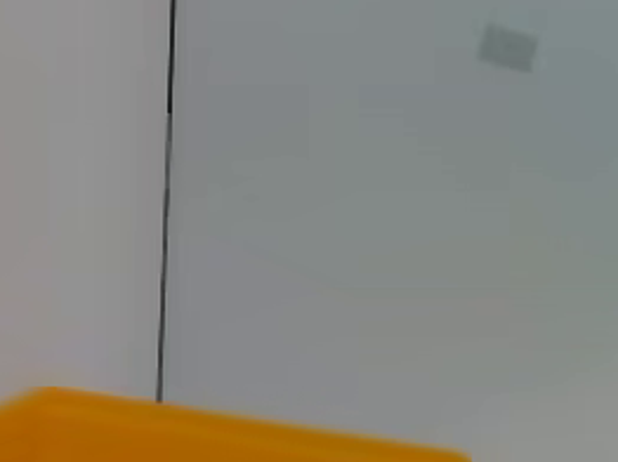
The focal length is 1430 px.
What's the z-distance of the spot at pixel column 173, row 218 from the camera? Close to 34 in.
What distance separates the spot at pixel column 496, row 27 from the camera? The depth is 31 in.
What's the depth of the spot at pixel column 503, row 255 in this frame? Approximately 32 in.
